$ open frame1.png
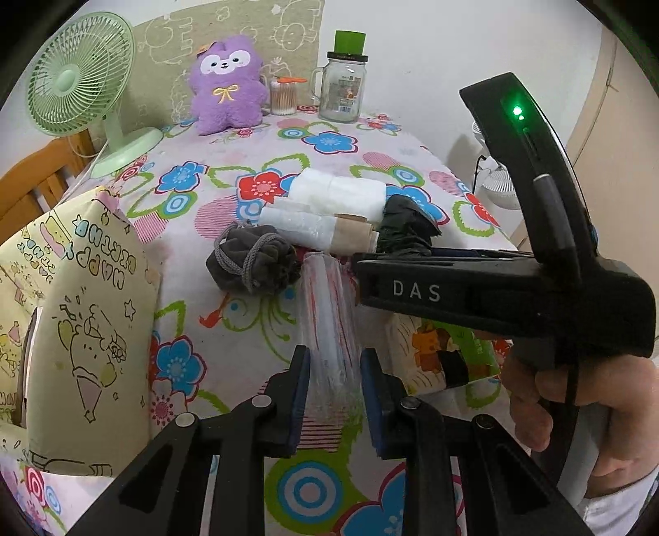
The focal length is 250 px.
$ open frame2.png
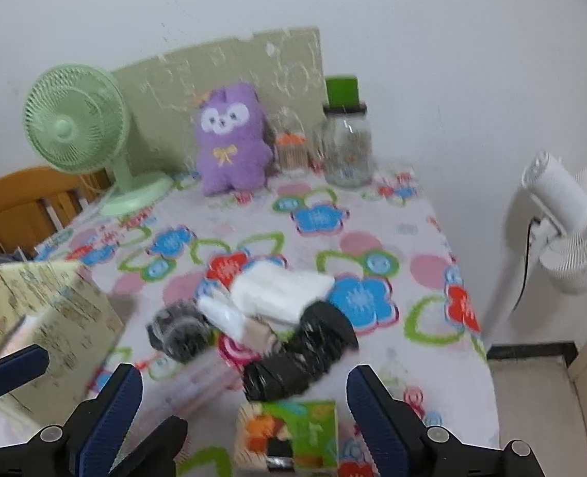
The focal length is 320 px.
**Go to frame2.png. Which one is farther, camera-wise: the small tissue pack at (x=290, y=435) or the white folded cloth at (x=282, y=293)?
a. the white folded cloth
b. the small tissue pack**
a. the white folded cloth

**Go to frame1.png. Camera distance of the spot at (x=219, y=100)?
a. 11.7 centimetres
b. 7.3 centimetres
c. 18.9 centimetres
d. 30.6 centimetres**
d. 30.6 centimetres

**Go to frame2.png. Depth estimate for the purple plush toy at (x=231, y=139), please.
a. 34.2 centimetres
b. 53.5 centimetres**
b. 53.5 centimetres

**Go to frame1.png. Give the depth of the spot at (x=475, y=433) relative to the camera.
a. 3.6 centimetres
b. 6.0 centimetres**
b. 6.0 centimetres

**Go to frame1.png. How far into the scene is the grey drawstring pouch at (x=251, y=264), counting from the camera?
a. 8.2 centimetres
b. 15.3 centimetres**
b. 15.3 centimetres

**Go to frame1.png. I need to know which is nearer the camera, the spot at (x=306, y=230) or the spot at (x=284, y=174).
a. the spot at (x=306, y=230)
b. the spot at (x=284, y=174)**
a. the spot at (x=306, y=230)

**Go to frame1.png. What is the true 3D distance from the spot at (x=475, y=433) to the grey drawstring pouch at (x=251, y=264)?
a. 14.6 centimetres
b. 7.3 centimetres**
a. 14.6 centimetres

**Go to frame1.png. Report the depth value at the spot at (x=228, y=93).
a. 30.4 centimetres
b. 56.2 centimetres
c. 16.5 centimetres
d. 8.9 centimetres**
a. 30.4 centimetres

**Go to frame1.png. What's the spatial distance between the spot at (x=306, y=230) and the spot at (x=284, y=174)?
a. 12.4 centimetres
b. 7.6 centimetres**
a. 12.4 centimetres

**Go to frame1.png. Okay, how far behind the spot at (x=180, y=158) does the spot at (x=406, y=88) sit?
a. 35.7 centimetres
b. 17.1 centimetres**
b. 17.1 centimetres

